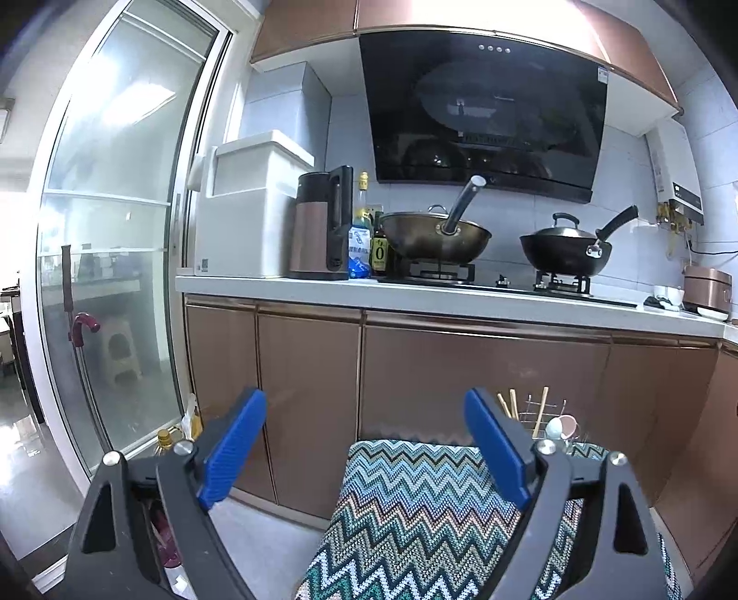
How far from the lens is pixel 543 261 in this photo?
71.7cm

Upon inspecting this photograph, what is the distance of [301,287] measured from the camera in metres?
0.592

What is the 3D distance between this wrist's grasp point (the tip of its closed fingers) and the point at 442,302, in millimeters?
426

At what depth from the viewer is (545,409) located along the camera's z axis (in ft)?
1.676

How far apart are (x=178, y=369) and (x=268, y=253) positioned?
63.3 centimetres

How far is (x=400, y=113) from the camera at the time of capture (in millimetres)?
798

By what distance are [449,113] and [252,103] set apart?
741mm

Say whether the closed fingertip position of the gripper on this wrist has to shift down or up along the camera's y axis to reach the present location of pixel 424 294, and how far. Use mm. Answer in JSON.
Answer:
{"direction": "up", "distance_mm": 66}

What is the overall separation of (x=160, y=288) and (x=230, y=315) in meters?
0.424

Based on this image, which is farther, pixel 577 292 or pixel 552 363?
pixel 577 292

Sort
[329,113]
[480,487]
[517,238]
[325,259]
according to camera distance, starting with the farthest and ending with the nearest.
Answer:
[329,113], [517,238], [325,259], [480,487]

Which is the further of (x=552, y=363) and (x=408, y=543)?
(x=552, y=363)

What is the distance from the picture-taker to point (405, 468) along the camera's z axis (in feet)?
1.626

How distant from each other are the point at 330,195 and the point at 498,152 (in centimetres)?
68.0

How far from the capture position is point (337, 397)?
0.622 meters

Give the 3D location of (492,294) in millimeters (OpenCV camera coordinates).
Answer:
(250, -33, 516)

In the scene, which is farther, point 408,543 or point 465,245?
point 465,245

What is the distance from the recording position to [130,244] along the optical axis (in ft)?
2.169

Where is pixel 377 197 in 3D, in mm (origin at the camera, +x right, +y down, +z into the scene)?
(50, -464, 1096)

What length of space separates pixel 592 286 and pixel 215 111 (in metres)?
1.706

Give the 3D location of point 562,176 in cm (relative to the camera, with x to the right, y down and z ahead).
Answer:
(76.0, -51.7, 80.4)

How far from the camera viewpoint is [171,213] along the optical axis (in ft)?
2.543

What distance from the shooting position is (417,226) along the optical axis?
0.689 meters

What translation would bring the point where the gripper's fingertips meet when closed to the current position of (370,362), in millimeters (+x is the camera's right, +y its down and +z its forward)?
(11, 74, 459)

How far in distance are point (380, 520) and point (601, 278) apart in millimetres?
1230

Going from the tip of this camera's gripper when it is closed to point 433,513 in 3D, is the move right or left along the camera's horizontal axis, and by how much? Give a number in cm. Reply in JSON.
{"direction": "right", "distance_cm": 11.4}

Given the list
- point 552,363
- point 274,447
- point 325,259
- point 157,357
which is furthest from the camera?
point 157,357
